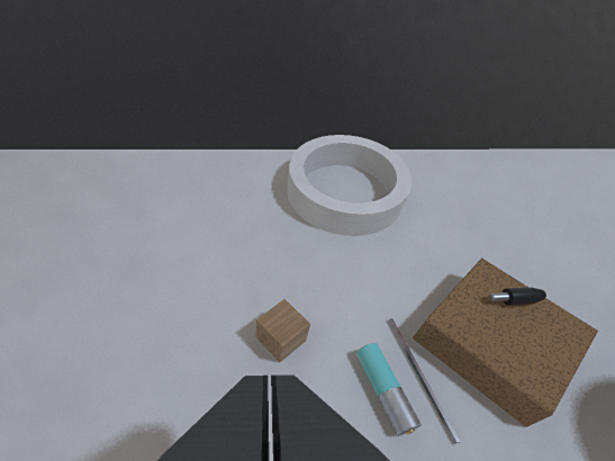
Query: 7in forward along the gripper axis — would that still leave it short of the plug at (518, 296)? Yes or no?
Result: No.
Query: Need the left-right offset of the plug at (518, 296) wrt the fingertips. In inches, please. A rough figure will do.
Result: Right: 6in.
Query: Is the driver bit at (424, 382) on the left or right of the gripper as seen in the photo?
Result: Right.
